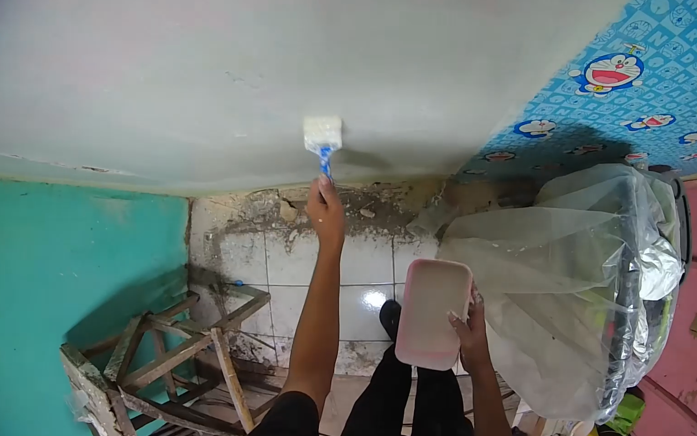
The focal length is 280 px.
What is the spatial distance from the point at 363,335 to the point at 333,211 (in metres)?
0.943

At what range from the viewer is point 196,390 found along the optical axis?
120.3cm

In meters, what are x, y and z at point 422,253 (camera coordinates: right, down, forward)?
(0.324, 0.157, 1.203)

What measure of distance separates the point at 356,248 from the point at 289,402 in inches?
37.53

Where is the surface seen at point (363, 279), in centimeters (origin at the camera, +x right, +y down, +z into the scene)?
(6.8, 28.0, 126.2)

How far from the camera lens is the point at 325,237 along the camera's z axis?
497 millimetres

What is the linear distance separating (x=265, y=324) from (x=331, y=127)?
1.186 metres

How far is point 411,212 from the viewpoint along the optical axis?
1207 mm

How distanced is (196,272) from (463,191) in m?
1.457

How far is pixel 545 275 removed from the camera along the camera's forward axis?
369 mm

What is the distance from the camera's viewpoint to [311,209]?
20.04 inches

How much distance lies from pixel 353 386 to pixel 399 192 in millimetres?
975

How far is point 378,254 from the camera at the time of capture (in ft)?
4.067

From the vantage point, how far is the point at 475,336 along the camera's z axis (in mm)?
390

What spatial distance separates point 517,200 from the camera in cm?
103.9

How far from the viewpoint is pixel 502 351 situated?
2.181 feet

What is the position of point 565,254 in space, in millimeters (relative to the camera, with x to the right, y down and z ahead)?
(323, 52, 324)

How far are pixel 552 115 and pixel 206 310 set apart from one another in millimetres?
1745
